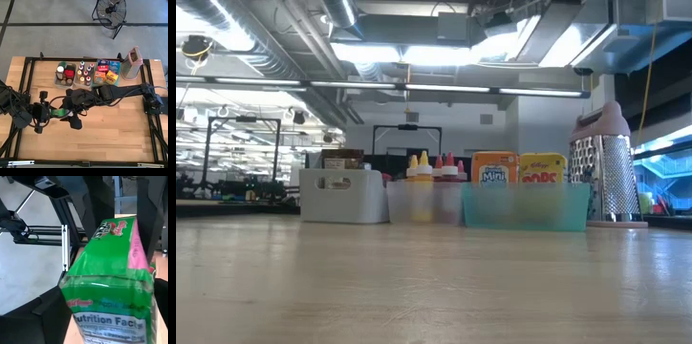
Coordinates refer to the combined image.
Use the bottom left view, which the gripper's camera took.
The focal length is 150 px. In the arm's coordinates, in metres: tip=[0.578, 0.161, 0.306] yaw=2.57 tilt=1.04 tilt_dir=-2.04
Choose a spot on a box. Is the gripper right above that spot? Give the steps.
Box: at (110, 277)
Spot straight below the gripper: (117, 284)
Gap right in the picture ≈ 0.000 m
Gap up in the picture ≈ -0.021 m (as if seen from straight overhead; perspective puts the point's pixel above the landing spot)
Picture right, in the arm's axes = (cos(yaw), sin(yaw)) = (cos(2.57), sin(2.57)) = (-0.841, 0.541)
Picture up, in the arm's axes = (-sin(yaw), cos(yaw)) = (-0.541, -0.841)
Move = gap right * picture right + gap up * picture up = 0.000 * (-0.841, 0.541) + (-0.021) * (-0.541, -0.841) = (0.011, 0.018) m
New position = tip + move = (0.578, 0.161) + (0.011, 0.018) = (0.589, 0.179) m
Distance to move = sqrt(0.011^2 + 0.018^2) = 0.021 m
Lined up (within 0.02 m)? 0.021 >= 0.02, so no
